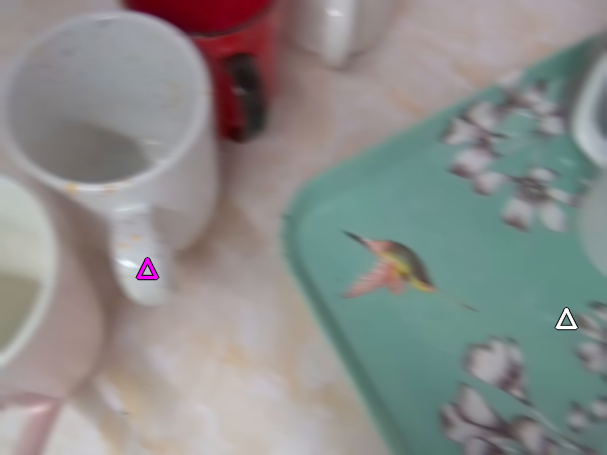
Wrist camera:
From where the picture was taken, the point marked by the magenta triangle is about 7 inches away.
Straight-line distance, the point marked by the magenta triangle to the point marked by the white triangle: 9 inches.
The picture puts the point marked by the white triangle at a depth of 11 inches.
